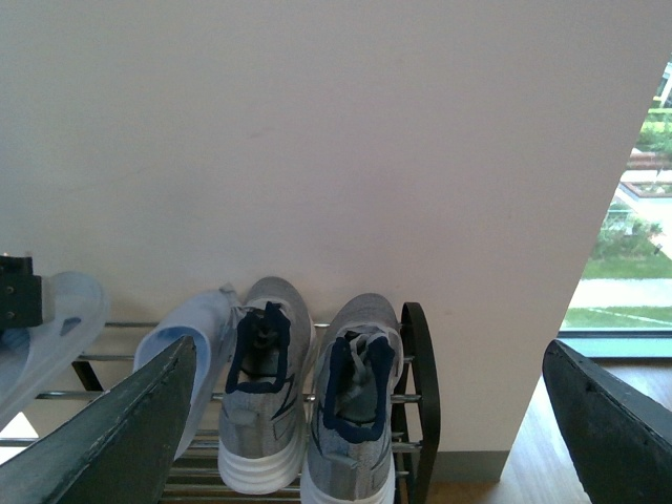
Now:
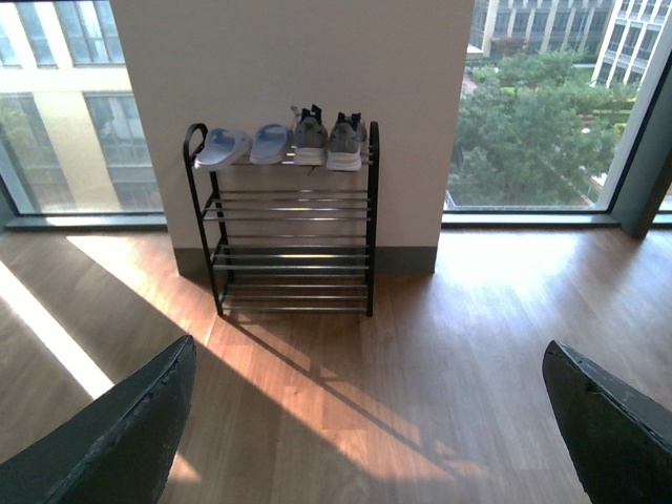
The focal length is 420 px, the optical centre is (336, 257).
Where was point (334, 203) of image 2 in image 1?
hidden
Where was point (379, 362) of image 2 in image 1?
hidden
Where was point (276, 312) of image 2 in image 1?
hidden
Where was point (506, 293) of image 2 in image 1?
hidden
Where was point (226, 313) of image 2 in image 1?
hidden
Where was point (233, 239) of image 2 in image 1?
hidden
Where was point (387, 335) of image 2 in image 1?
hidden
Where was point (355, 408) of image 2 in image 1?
hidden
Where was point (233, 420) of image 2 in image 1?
hidden
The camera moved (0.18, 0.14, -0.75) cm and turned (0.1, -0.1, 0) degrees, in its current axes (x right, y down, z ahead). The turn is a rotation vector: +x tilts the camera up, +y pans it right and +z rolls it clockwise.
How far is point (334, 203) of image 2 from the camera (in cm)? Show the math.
Match in image 1: hidden, so can't triangulate
Depth ≈ 128.3 cm
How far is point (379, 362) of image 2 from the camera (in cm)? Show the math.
Match in image 1: hidden, so can't triangulate
Depth ≈ 107.5 cm
